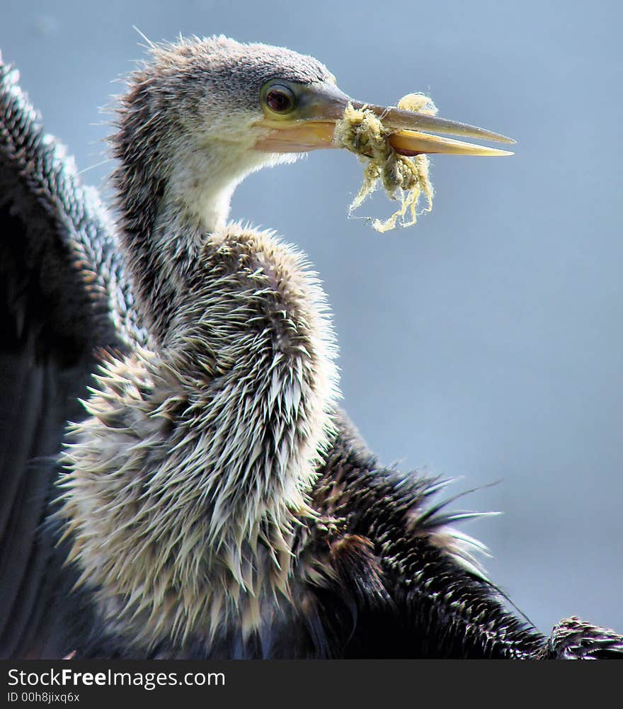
Prompt: For the log: distance between the yellowish stringy debris seen at [387, 161] and the point at [42, 299]? I need it in metres. Leave out the unit.
Response: 0.168

Prompt: Please tell me the depth of the point at [42, 299] as seen from the camera. I need it in metres. Leave out the unit.
Response: 0.513

Prompt: From where this photo was taken, how far away is the yellowish stringy debris? I need it in metres. Leave out the unit.
Response: 0.422

Prompt: Distance of the point at [418, 521] from the lens? I need it in metres. Leave out the unit.
Response: 0.453

Prompt: Out of the point at [164, 58] and the point at [53, 372], which one is the farther away?
Response: point at [53, 372]

Prompt: how far away is the point at [53, 372] from the point at [418, 521]
I need it in metres. Leave out the unit.
Response: 0.177

